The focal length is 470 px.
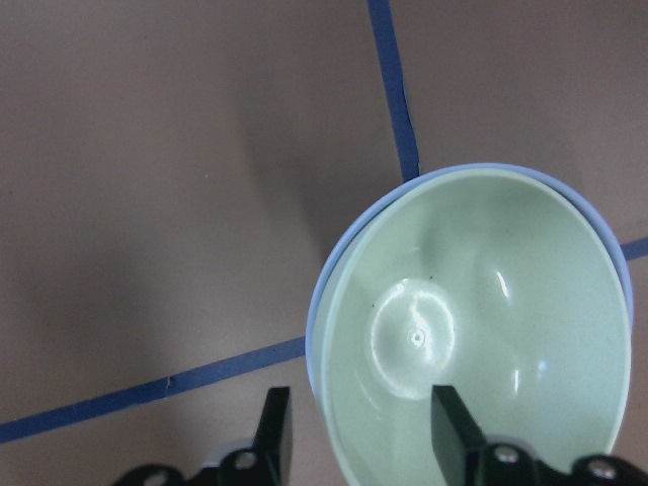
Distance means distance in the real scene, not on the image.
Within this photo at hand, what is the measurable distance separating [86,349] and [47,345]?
1.8cm

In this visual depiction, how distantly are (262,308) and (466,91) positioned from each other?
0.15 meters

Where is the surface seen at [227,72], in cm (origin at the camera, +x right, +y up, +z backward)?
(-4.6, 7.9, -21.8)

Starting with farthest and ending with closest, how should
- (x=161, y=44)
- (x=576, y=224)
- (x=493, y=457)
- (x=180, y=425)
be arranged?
(x=180, y=425) → (x=161, y=44) → (x=576, y=224) → (x=493, y=457)

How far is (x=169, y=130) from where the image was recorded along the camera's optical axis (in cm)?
21.8

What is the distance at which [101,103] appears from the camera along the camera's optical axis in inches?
8.39

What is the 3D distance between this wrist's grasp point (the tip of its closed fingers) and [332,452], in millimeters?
108

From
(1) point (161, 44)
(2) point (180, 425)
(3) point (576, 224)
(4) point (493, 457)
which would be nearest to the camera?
(4) point (493, 457)

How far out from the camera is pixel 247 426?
9.64 inches

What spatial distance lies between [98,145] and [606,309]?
233 mm

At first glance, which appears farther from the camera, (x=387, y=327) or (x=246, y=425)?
(x=246, y=425)

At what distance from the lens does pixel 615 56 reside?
238mm

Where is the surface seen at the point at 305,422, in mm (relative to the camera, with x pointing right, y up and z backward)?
(-11, -95, -248)

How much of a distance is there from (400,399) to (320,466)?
0.07 metres

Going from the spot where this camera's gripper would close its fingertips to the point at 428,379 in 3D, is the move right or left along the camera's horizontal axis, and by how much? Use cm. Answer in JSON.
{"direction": "right", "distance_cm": 3.8}

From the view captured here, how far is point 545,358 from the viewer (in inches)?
8.36

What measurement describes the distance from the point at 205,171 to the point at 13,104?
0.09m

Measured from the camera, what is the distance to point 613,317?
193 mm

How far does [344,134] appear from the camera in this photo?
22.8 centimetres

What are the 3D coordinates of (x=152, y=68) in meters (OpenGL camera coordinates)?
(-0.079, 0.079, -0.213)

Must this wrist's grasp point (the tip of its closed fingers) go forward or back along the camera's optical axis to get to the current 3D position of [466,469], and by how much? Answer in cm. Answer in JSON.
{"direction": "back", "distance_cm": 4.3}

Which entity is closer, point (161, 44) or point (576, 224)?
point (576, 224)

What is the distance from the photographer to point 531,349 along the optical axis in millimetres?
216

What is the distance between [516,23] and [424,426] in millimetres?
198

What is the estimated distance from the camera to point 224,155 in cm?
22.3

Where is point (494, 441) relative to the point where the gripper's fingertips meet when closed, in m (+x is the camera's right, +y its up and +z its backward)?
(0.032, 0.007, 0.039)

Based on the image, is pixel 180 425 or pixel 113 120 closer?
pixel 113 120
